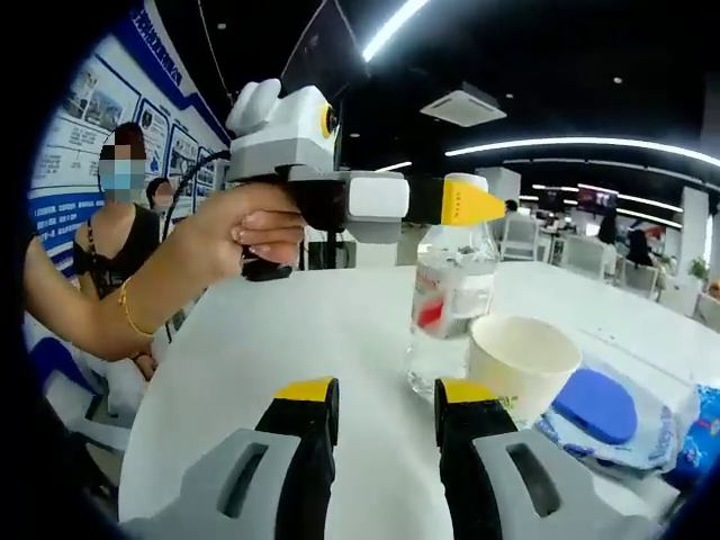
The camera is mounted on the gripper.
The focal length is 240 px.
So how far away from us is pixel (492, 246) in this picture?
5.9 inches
Distance of pixel (262, 153) from the lens?
4.6 inches
Is pixel (560, 174) less than 280 inches away from where the picture was taken? Return a boolean.
True
Report the depth difference of pixel (241, 354) with respect to pixel (500, 392).
4.6 inches
What distance separates pixel (234, 210) from the camera?
5.0 inches
is pixel (235, 187) further away than 2.2 inches from cam
Return a boolean.
True
What's the as-the-crow-flies distance from pixel (262, 153) to pixel (241, 354)?
8.0 inches
Can you measure pixel (235, 187) to pixel (492, 246)?
7.0 inches
